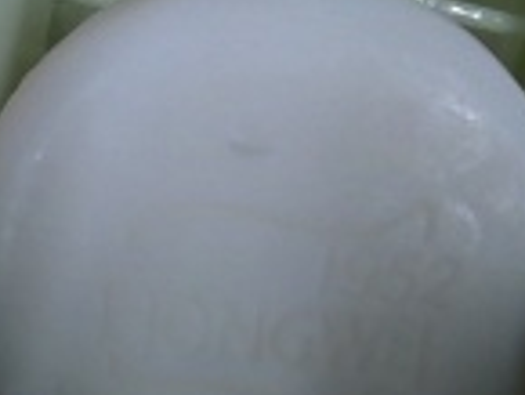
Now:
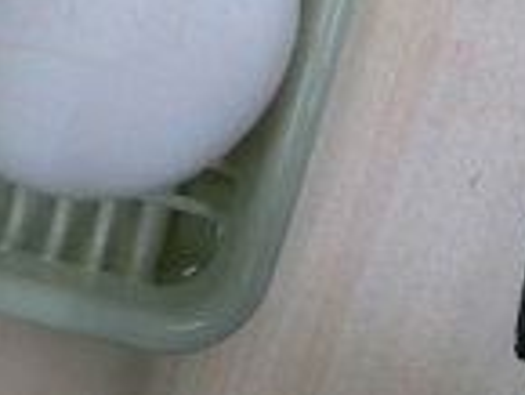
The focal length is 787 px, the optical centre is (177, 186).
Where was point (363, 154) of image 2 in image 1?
out of view
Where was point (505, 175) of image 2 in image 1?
out of view
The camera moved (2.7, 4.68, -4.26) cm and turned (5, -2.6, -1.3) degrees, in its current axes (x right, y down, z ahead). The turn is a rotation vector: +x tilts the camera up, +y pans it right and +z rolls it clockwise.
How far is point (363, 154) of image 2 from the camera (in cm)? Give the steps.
Same point in image 1: out of view, so can't triangulate
Depth by eye ≈ 17.3 cm
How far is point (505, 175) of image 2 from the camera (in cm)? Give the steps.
Same point in image 1: out of view, so can't triangulate
Depth by eye ≈ 17.4 cm
